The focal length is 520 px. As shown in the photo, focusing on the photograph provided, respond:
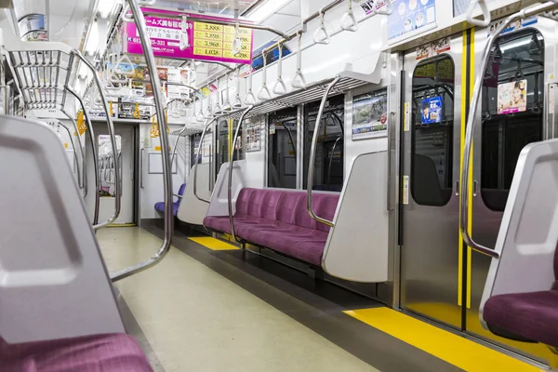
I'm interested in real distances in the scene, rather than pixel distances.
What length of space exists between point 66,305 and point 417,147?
3124 millimetres

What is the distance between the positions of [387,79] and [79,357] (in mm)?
3593

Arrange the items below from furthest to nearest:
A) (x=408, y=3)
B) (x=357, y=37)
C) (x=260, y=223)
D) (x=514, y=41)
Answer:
1. (x=260, y=223)
2. (x=357, y=37)
3. (x=408, y=3)
4. (x=514, y=41)

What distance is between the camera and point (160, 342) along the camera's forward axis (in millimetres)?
3457

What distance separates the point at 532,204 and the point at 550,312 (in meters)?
0.57

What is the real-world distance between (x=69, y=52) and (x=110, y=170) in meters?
8.72

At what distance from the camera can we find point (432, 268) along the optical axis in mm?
4004

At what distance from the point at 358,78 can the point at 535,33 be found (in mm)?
1481

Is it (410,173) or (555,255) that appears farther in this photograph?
(410,173)

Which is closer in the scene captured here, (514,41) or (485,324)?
(485,324)

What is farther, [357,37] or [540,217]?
[357,37]

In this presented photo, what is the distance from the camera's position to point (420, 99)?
163 inches

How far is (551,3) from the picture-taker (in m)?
2.57

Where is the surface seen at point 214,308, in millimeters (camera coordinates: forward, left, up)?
(4348, 540, -1023)

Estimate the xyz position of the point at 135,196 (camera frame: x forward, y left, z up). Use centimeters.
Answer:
(1115, 308, -23)

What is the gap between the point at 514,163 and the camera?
3.33 m

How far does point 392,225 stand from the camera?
4438 millimetres

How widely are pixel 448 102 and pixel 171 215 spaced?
281cm

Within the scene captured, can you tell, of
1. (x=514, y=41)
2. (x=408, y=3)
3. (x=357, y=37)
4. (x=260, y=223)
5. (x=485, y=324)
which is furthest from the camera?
(x=260, y=223)

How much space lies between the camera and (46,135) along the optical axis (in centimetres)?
171

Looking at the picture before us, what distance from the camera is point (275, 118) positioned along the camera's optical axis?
23.3 ft

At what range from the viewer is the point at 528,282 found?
238 centimetres

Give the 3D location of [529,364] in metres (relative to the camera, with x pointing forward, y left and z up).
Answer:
(3.09, -1.49, -1.06)
